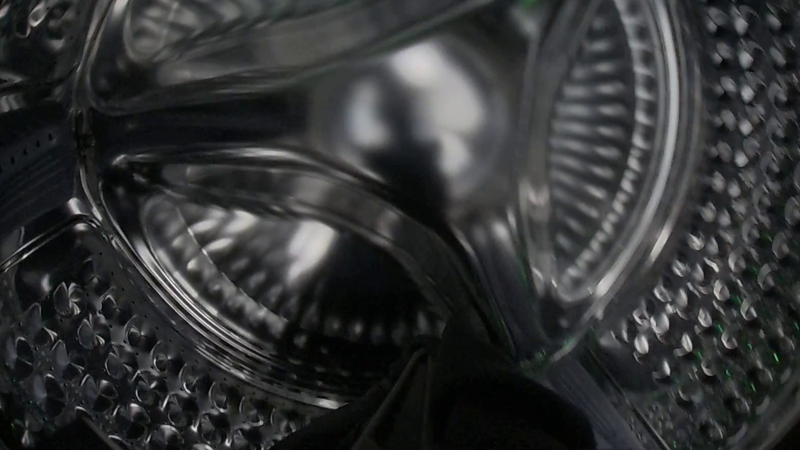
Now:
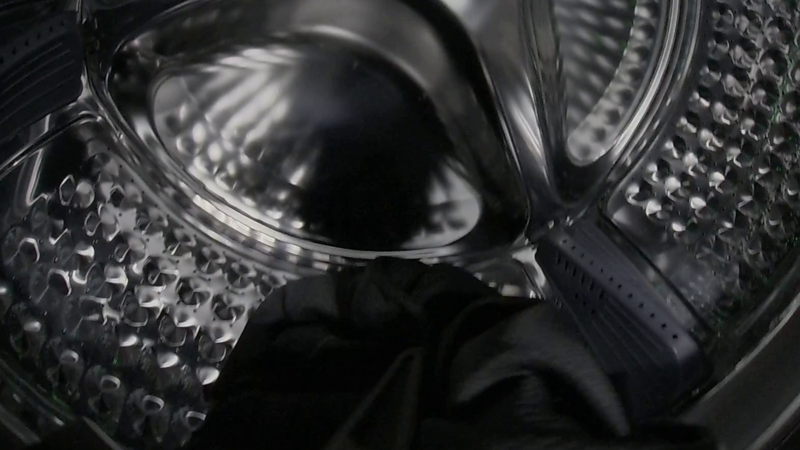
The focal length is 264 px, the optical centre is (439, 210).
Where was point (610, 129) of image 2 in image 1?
[601, 260]
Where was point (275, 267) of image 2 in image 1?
[260, 386]
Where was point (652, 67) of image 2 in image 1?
[645, 197]
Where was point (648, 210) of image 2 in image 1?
[634, 346]
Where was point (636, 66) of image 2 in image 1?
[630, 197]
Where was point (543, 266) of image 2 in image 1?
hidden
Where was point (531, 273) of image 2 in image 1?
hidden
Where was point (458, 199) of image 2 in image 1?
hidden
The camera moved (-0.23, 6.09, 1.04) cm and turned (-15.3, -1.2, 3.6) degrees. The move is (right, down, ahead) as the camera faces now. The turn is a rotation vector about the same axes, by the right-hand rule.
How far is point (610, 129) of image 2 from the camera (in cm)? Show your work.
Match in image 1: (601, 260)
Lens distortion: too large to triangulate
Depth ≈ 23.4 cm
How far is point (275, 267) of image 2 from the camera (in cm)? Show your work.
Match in image 1: (260, 386)
Lens distortion: too large to triangulate
Depth ≈ 20.3 cm
